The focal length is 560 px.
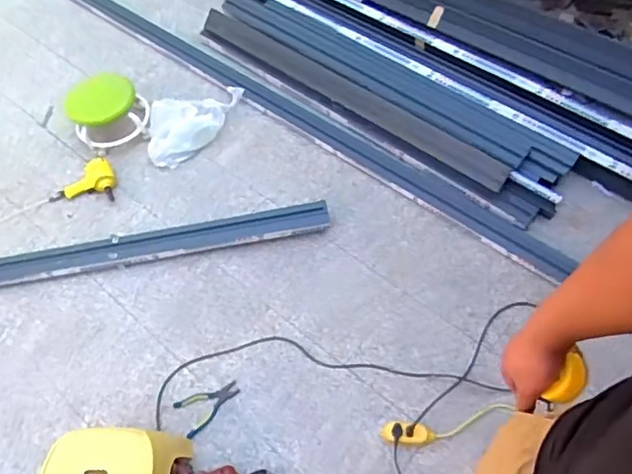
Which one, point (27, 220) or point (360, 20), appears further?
point (360, 20)

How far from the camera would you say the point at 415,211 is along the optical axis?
1866 mm

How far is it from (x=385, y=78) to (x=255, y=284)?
37.94 inches

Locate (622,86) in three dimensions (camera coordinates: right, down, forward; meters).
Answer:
(1.146, -0.563, 2.086)

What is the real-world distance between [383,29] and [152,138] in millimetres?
1047

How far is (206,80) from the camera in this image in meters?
2.418

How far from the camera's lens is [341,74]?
2191 millimetres

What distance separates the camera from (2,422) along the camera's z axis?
165.8cm

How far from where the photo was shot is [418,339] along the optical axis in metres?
1.629

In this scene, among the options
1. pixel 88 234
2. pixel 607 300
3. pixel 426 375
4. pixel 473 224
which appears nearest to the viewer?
pixel 607 300

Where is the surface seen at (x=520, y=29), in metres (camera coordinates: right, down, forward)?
(0.845, -0.859, 2.310)

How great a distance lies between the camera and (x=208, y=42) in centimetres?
251.9

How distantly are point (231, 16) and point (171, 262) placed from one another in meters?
1.296

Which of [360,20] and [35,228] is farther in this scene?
[360,20]

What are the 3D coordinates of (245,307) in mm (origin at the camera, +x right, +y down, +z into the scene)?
(-221, 220, 1750)

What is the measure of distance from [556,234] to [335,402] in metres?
0.879

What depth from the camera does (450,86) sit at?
2078 millimetres

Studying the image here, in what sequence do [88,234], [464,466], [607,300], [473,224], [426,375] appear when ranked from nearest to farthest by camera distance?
1. [607,300]
2. [464,466]
3. [426,375]
4. [473,224]
5. [88,234]

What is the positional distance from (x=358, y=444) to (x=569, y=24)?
192.8 cm

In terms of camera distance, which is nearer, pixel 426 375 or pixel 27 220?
pixel 426 375

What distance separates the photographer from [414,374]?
157.5cm

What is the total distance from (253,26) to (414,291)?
147.0cm

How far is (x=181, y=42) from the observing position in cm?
253.8
